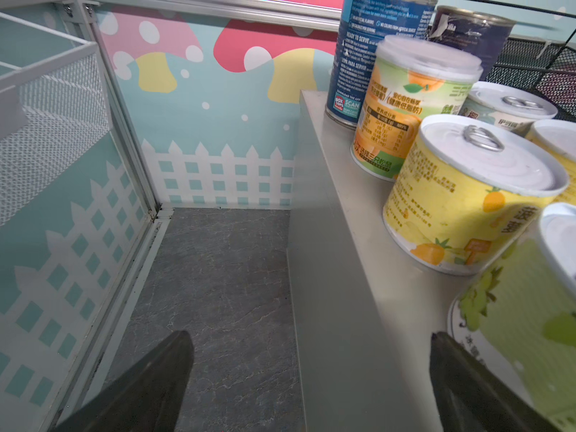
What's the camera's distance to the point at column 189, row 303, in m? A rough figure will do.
Looks like 0.49 meters.

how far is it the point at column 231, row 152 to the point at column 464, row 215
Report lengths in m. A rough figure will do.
That's roughly 0.56 meters.

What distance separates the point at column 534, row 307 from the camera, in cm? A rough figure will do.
I'd say 7 centimeters.

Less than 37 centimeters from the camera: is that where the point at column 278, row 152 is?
No.

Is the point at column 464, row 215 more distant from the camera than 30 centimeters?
No.

